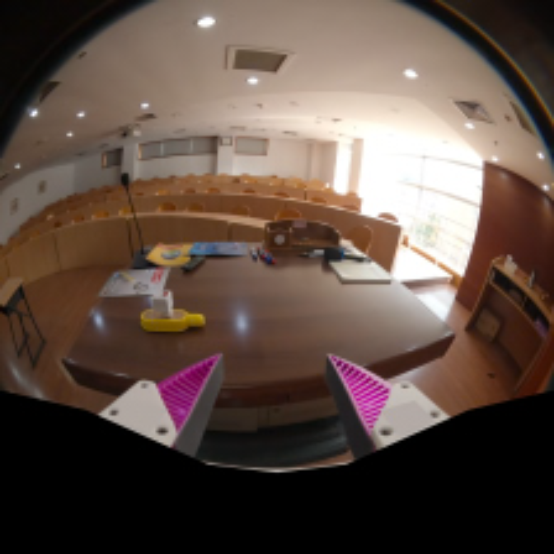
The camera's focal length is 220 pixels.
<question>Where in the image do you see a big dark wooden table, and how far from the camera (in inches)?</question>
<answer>(x=285, y=317), 24 in</answer>
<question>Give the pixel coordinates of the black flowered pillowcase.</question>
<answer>I'd need a view that shows the black flowered pillowcase, and this one doesn't.</answer>
